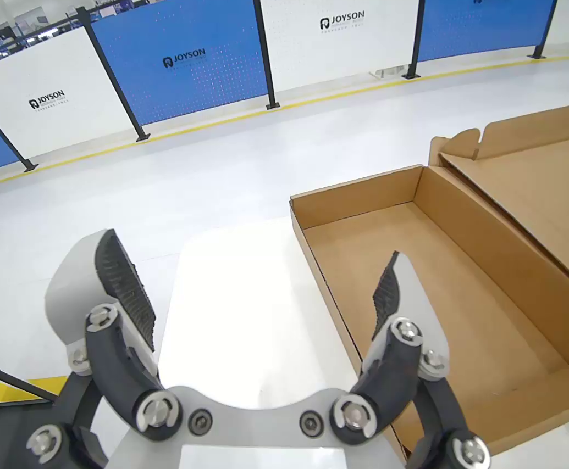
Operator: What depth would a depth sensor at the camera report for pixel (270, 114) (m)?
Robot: About 2.48 m from the camera.
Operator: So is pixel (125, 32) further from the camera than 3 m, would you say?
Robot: no
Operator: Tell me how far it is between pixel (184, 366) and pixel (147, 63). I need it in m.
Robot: It's about 2.79 m.
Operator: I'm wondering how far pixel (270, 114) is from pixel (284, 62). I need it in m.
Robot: It comes to 0.44 m.
